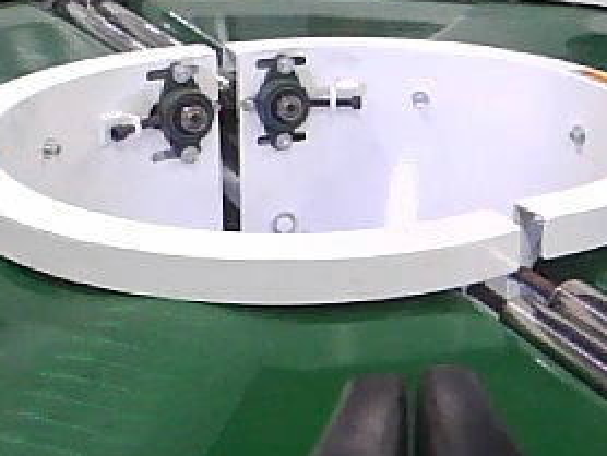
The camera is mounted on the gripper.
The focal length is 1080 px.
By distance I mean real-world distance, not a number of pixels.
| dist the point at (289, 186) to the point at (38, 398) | 66.5 centimeters. |
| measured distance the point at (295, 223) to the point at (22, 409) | 68.9 centimeters. |
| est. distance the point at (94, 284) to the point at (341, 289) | 15.8 centimeters. |
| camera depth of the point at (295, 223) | 125.3 centimeters. |
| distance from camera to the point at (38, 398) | 59.4 centimeters. |
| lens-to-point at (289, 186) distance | 123.2 centimeters. |
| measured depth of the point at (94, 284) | 70.5 centimeters. |
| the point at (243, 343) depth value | 64.4 centimeters. |
